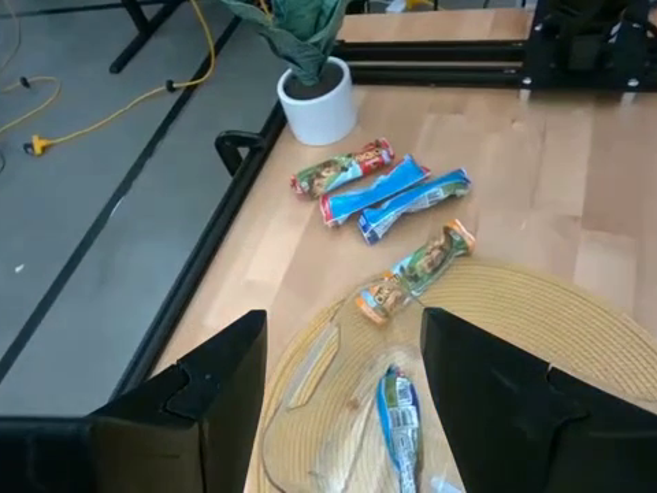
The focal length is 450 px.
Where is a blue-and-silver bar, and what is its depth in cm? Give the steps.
Location: (398, 419)
Edges: (381, 432), (419, 425)
Apparent span = sqrt((419 - 381)^2 + (432 - 425)^2) = 39 px
Real span ≈ 3.2 cm
Distance from the camera = focal length * real span / apparent span = 450 * 3.2 / 39 = 36.9 cm
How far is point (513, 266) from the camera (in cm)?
44.1
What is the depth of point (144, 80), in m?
2.641
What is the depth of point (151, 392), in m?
0.065
